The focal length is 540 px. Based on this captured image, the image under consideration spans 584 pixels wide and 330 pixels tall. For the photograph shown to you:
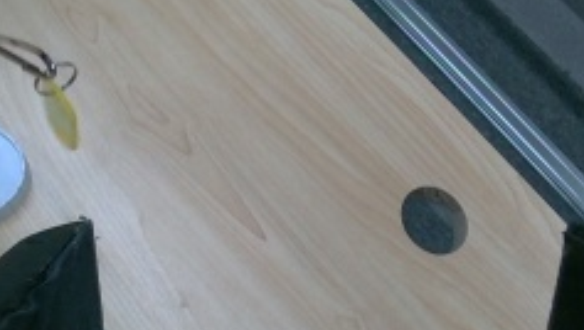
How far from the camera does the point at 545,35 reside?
4.562 ft

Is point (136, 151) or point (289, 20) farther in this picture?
point (289, 20)

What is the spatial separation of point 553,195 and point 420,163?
95.8 centimetres

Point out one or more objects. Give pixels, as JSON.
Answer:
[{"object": "small yellow tag", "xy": [60, 112]}]

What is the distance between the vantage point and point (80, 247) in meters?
0.085

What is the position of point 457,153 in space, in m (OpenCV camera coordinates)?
(0.119, -0.007, 0.392)

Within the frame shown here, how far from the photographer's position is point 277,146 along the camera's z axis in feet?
1.160

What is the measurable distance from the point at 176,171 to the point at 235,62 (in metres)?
0.093

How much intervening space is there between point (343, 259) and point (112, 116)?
16.8 centimetres

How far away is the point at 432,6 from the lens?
4.330 feet

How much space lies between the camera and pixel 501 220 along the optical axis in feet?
1.238

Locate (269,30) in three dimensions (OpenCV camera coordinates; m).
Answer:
(-0.016, -0.096, 0.394)

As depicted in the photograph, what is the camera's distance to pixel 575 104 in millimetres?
1315

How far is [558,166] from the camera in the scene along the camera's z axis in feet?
3.932

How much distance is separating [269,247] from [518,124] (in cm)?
104.2

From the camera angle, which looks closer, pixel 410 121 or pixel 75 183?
pixel 75 183

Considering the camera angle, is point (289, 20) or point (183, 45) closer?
point (183, 45)

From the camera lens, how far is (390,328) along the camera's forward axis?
0.320 m
